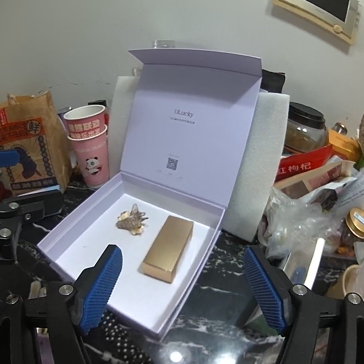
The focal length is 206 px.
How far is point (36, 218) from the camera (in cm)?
11.2
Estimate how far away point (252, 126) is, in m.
0.29
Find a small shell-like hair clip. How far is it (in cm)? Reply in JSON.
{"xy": [131, 221], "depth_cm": 33.9}
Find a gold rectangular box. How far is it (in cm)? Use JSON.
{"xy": [168, 249], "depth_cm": 28.8}
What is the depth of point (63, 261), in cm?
29.3
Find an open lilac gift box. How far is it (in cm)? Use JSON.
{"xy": [193, 156], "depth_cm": 33.5}
